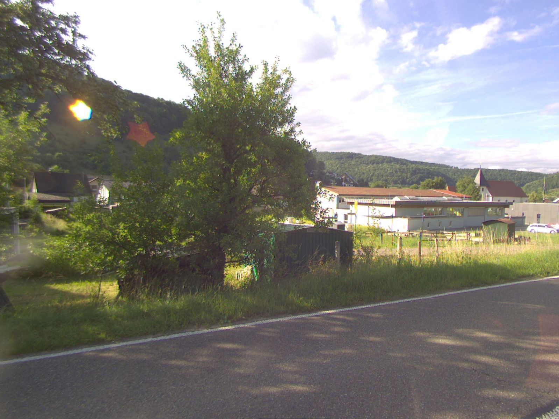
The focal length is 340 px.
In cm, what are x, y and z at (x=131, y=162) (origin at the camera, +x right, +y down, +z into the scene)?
(-262, -80, 629)

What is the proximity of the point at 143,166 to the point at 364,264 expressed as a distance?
532 cm

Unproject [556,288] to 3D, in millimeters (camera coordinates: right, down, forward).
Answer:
(5542, 1515, 6580)

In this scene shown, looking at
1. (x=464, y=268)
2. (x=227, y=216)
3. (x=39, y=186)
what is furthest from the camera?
(x=39, y=186)

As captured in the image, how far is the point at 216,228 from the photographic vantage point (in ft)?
21.8

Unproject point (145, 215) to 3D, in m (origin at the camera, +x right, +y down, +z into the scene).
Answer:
(-2.51, 0.12, 6.64)

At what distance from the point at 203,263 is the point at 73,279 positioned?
8.17 m

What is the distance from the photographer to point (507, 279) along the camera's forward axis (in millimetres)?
7377

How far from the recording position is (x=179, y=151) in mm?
7284

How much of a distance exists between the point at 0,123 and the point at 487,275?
1335cm

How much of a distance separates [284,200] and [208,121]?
2.02 m

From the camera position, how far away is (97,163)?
606cm

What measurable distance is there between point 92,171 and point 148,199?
1.07 meters

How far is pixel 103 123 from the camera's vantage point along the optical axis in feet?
27.3

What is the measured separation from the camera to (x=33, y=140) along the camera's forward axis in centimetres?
1047

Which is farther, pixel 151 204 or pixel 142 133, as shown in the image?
pixel 142 133

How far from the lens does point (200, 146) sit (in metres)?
7.31

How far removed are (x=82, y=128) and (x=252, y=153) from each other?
4.17 metres

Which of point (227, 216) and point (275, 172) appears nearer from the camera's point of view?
point (227, 216)

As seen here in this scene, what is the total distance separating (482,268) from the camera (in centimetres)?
771

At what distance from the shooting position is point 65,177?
264ft

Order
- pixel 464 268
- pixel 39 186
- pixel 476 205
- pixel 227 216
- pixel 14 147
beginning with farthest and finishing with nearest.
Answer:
pixel 39 186 > pixel 476 205 > pixel 14 147 > pixel 464 268 > pixel 227 216

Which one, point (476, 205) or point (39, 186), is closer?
point (476, 205)
